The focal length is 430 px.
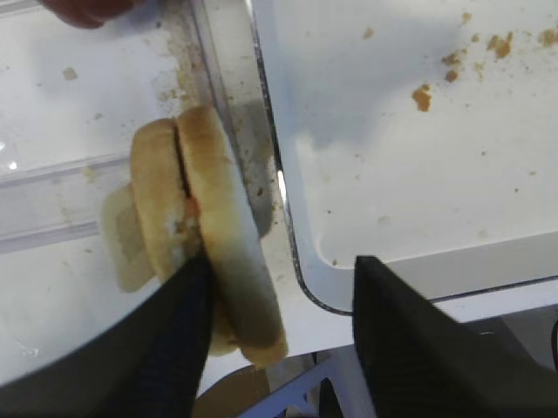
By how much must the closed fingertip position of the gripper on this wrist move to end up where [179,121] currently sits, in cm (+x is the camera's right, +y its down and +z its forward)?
(-3.2, -4.9, 1.0)

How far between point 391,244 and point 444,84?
0.082m

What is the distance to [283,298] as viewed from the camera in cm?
23.0

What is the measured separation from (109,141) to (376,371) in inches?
5.94

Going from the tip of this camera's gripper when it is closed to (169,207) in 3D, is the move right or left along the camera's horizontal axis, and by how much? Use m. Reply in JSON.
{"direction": "left", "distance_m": 0.031}

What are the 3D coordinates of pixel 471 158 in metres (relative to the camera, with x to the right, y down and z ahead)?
(0.091, -0.014, 0.205)

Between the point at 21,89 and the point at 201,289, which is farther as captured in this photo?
the point at 21,89

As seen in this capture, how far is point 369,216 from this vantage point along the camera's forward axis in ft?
0.697

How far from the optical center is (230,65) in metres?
0.185

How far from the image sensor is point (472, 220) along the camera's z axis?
0.217 m

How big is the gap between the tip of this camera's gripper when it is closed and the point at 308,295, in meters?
0.081

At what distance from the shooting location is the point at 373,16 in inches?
7.06

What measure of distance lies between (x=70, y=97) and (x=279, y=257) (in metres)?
0.122

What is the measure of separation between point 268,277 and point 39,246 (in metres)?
0.142

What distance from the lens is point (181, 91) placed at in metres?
0.188

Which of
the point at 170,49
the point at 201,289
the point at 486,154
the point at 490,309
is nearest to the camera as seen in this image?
the point at 201,289

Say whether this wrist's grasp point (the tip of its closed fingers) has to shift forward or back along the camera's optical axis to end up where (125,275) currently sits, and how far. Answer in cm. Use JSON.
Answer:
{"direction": "forward", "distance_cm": 2.8}

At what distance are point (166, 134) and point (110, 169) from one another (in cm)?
8.3

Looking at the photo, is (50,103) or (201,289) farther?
(50,103)

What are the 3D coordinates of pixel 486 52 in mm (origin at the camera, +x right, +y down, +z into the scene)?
(90, -59, 188)

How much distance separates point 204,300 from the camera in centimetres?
11.0

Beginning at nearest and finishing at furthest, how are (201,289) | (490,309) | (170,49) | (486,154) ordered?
(201,289)
(170,49)
(486,154)
(490,309)

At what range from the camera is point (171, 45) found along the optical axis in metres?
0.181

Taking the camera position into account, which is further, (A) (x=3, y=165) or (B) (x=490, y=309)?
(B) (x=490, y=309)

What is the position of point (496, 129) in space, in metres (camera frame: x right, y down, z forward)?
(0.101, -0.028, 0.200)

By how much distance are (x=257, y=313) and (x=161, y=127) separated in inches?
2.48

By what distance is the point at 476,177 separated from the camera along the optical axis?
0.685 ft
